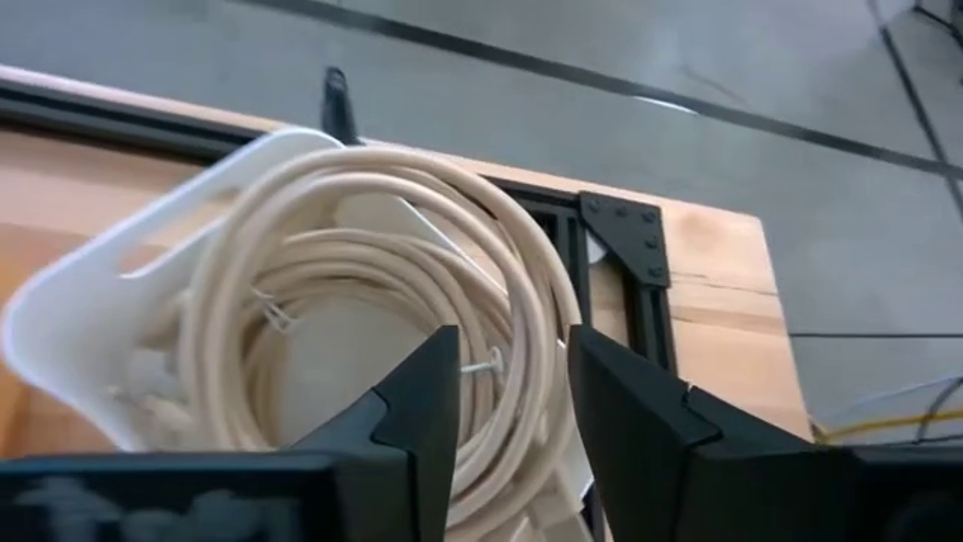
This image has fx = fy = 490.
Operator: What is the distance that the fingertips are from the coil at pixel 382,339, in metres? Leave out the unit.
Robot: 0.10
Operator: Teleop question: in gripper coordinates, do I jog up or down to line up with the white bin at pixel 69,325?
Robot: down
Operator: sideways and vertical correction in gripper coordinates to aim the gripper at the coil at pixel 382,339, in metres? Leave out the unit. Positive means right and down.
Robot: -0.05, 0.04
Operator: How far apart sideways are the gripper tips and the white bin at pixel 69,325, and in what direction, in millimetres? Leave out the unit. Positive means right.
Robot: -158
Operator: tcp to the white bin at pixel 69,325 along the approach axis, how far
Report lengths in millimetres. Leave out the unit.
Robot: 60
